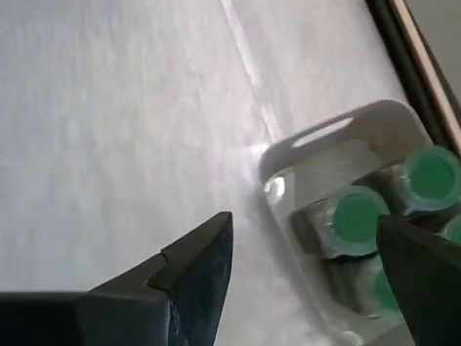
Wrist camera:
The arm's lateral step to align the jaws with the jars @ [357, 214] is 4.4 cm right.
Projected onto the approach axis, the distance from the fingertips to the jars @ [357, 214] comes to 9.8 cm.
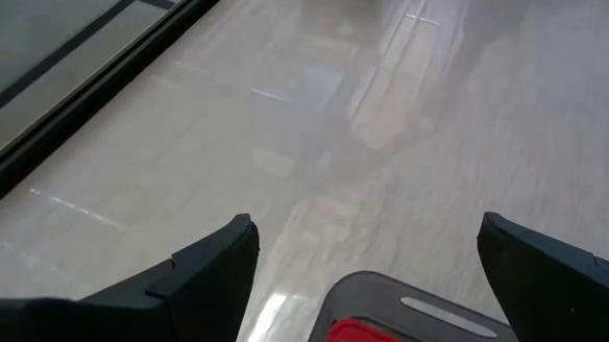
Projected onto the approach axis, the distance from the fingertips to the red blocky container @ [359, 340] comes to 4.4 cm.
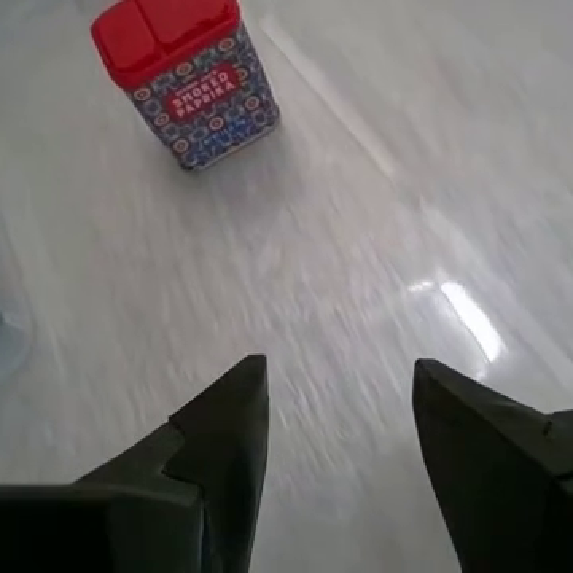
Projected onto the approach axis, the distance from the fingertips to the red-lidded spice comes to 16.6 cm.
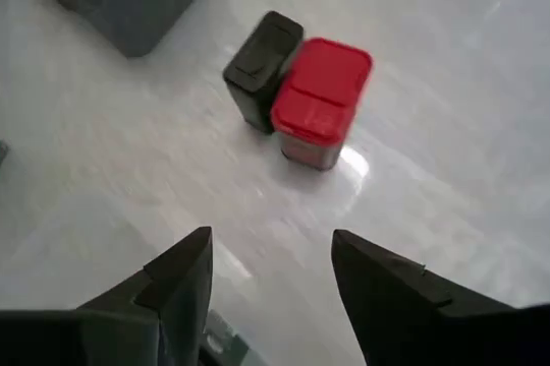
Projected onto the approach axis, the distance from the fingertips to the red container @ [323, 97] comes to 11.5 cm.
